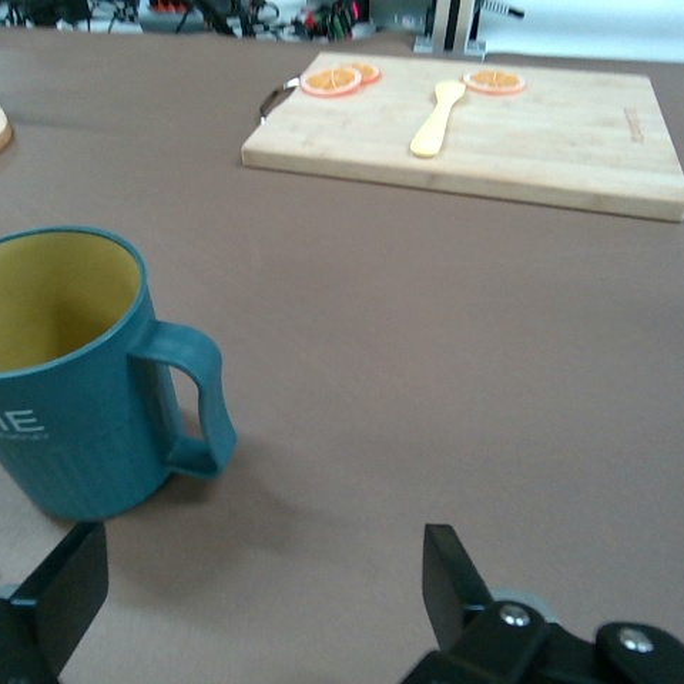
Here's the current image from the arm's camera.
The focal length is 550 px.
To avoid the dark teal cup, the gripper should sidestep right.
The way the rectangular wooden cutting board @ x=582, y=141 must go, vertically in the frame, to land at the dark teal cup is down.
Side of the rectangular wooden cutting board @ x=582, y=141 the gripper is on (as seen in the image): left
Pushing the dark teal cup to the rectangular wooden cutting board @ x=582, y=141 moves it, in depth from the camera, farther
